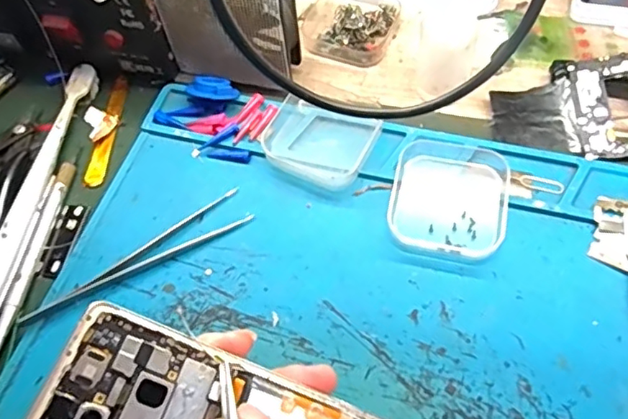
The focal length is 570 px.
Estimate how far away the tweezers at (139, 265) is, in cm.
31.9
